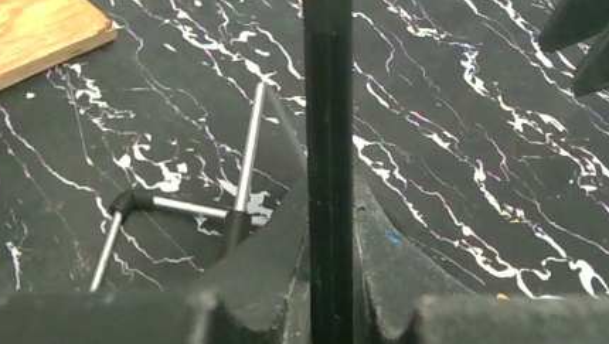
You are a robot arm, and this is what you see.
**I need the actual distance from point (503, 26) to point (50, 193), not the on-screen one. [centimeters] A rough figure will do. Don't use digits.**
forty-five centimetres

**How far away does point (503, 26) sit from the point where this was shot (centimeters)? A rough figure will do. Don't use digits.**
fifty-nine centimetres

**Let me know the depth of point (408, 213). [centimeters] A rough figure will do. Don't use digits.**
forty-one centimetres

